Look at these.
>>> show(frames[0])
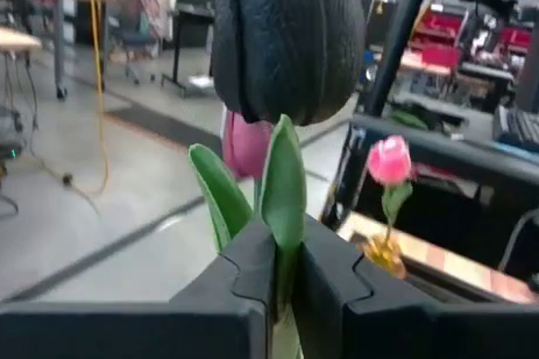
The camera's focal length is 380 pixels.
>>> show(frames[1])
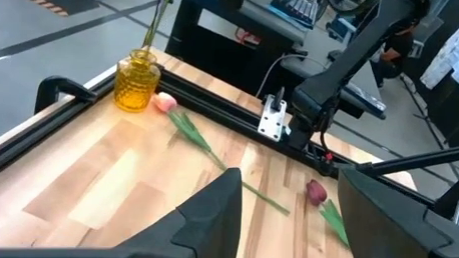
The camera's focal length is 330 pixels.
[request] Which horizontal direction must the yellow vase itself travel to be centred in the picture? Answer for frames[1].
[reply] right
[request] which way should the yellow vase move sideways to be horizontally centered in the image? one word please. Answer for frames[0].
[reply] left
